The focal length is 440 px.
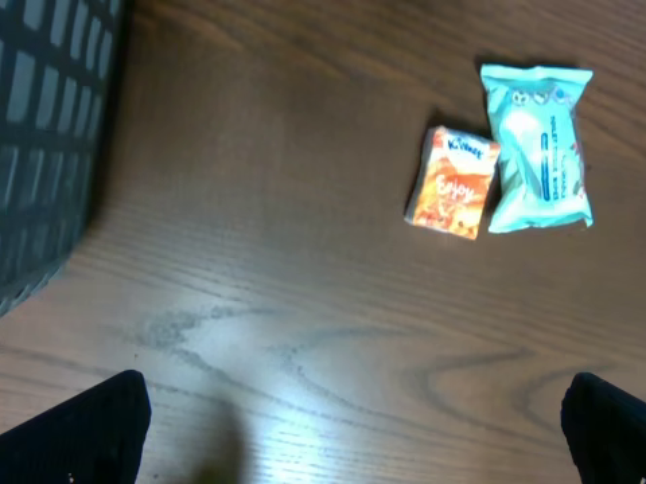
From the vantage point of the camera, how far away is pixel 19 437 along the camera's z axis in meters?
0.069

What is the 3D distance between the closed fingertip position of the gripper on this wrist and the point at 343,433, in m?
0.288

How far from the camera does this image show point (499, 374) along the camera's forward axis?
1.188 ft

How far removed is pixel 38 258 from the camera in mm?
229

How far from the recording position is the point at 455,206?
1.012 ft

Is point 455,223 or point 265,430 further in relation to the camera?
point 265,430

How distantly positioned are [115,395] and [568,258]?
365 millimetres

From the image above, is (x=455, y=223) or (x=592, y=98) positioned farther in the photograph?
(x=592, y=98)

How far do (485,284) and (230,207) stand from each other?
0.211m

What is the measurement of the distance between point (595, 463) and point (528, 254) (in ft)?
0.973

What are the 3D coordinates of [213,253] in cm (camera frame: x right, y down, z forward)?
(-8.0, 0.8, 32.9)

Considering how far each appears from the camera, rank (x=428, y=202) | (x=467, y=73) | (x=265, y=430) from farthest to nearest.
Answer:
(x=265, y=430), (x=467, y=73), (x=428, y=202)

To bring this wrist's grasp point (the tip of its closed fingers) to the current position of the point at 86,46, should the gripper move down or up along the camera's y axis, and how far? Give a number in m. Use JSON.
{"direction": "up", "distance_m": 0.133}

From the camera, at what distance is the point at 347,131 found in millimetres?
326

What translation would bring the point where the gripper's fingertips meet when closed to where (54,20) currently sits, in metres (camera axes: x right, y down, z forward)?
(-0.116, -0.125, 0.091)

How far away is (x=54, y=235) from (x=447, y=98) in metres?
0.276

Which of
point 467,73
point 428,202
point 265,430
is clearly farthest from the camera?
point 265,430

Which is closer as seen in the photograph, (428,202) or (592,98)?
(428,202)

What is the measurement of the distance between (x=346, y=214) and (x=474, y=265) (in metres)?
0.113

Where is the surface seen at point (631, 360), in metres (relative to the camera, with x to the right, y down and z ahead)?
(0.279, 0.108, 0.373)

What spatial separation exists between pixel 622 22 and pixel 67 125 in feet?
1.321

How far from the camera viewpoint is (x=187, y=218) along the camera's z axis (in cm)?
32.4

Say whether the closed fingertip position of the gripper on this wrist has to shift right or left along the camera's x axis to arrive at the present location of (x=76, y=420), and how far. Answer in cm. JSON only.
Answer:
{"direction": "left", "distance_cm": 4.8}

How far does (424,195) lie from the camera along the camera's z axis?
12.06 inches

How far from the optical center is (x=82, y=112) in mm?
240

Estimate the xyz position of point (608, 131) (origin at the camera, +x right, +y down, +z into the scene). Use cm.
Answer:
(23.8, -9.2, 34.5)

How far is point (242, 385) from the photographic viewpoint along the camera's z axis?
343mm
